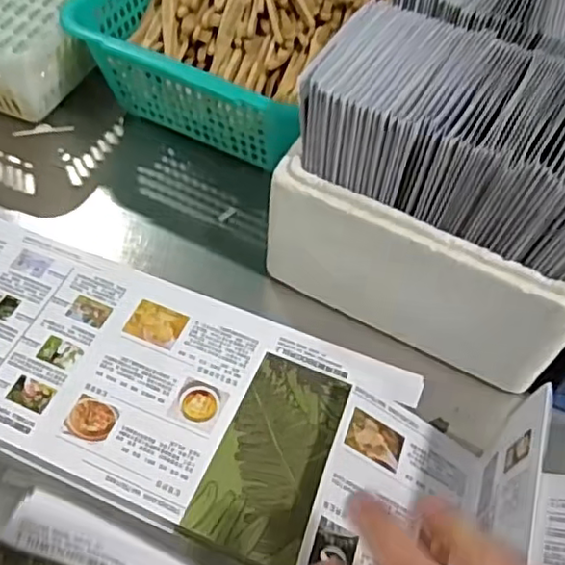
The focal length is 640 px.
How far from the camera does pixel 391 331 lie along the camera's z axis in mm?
524

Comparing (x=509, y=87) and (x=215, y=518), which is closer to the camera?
(x=215, y=518)

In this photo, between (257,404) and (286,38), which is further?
(286,38)

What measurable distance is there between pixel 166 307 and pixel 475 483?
0.260 metres

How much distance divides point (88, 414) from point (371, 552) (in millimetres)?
250

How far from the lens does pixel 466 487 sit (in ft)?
1.460

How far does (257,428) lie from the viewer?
17.17 inches

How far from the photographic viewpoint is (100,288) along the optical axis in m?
0.504

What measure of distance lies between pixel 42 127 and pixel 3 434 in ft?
1.219

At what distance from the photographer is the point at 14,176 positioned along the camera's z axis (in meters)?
0.628

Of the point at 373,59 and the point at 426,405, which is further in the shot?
the point at 426,405

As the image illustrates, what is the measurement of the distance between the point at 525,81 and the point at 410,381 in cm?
21.2

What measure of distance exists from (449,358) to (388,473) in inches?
4.88

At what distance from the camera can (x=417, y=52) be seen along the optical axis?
0.454 metres

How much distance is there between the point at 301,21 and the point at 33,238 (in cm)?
34.6

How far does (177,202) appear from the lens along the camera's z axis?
0.611m

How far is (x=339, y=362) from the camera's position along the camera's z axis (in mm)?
477

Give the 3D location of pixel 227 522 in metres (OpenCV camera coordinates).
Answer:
(-0.035, 0.153, 0.395)

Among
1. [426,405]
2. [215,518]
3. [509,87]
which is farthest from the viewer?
[426,405]

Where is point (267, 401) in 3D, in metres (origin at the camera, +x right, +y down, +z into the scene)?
(-0.011, 0.085, 0.450)

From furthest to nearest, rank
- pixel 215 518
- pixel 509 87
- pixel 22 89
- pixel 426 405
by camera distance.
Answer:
1. pixel 22 89
2. pixel 426 405
3. pixel 509 87
4. pixel 215 518

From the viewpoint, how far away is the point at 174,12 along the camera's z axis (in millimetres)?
659

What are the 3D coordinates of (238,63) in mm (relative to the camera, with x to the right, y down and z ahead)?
(-45, -212, 649)
